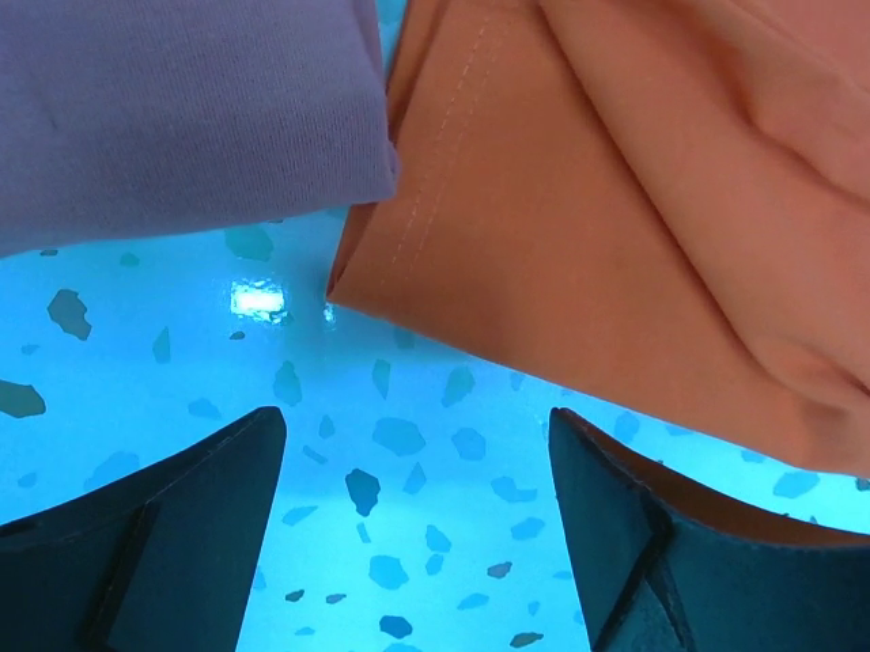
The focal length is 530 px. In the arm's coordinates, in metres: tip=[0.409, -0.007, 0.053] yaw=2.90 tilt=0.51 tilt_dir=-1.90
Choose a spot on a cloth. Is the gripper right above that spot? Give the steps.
Cloth: pixel (627, 218)
Spot straight below the gripper: (413, 364)
Error right in the image ~ 0.069 m
Error up in the image ~ 0.050 m
Image right, in the arm's axes = (cos(yaw), sin(yaw)) = (cos(2.90), sin(2.90)) = (-0.971, 0.239)
Image up, in the arm's axes = (-sin(yaw), cos(yaw)) = (-0.239, -0.971)
Move = error right * image right + error up * image up = 0.069 * (-0.971, 0.239) + 0.050 * (-0.239, -0.971) = (-0.079, -0.032) m
Target = tip + move = (0.409, -0.007) + (-0.079, -0.032) = (0.330, -0.039) m
Distance to move = sqrt((-0.079)**2 + (-0.032)**2) = 0.085 m
Lined up (within 0.02 m)? 0.085 >= 0.02, so no
